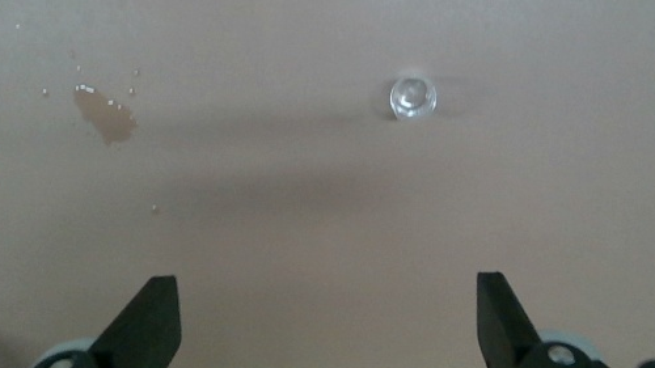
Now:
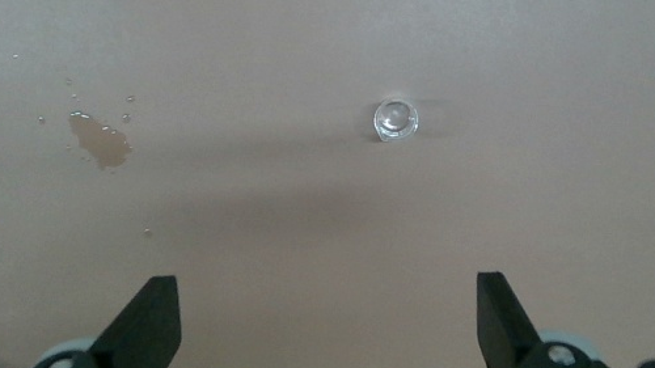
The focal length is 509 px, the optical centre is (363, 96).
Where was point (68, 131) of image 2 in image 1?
[73, 105]
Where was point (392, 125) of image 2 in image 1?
[408, 102]
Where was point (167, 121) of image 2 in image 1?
[174, 95]
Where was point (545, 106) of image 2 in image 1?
[570, 86]
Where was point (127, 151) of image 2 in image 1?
[133, 126]
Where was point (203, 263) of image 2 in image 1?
[211, 242]
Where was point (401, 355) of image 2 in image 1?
[413, 339]
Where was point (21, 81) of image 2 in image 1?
[24, 53]
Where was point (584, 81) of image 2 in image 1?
[612, 60]
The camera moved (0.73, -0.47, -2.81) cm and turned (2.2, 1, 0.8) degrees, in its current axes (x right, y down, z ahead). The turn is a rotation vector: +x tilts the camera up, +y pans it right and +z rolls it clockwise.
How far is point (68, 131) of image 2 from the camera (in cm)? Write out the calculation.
Same point in image 1: (73, 105)
Lens distortion: small
Without the rotation = (73, 105) rotated by (-2.2, -1, -0.8) degrees = (61, 129)
Disparity in x = 61 − 68 = -7 px, too small to triangulate
Depth by eye ≈ 66.0 cm
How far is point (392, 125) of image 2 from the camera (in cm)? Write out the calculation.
Same point in image 1: (408, 102)
Lens distortion: small
Without the rotation = (408, 102) rotated by (-2.2, -1, -0.8) degrees = (399, 121)
Disparity in x = 399 − 392 = 7 px, too small to triangulate
Depth by eye ≈ 64.3 cm
